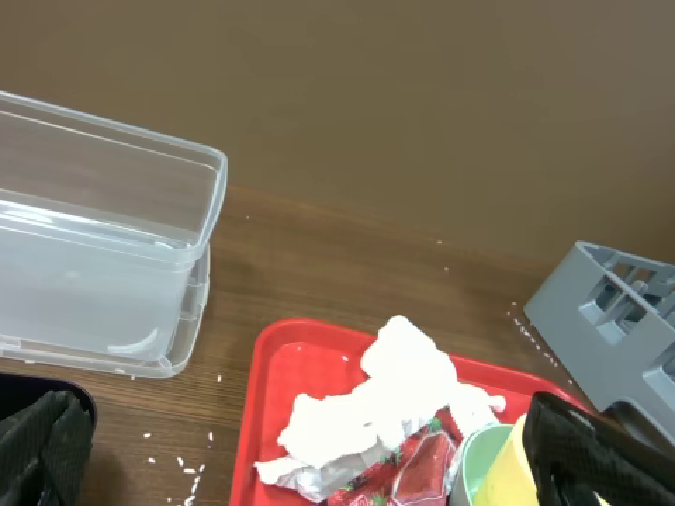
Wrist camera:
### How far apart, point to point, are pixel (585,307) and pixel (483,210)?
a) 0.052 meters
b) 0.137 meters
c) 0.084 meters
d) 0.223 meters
d

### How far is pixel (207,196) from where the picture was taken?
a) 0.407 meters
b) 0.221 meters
a

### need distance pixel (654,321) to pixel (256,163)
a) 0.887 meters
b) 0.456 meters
b

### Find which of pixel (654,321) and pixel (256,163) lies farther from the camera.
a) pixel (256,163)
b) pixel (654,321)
a

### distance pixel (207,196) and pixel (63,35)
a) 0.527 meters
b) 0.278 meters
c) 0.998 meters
b

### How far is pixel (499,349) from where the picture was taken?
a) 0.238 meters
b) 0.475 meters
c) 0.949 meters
b

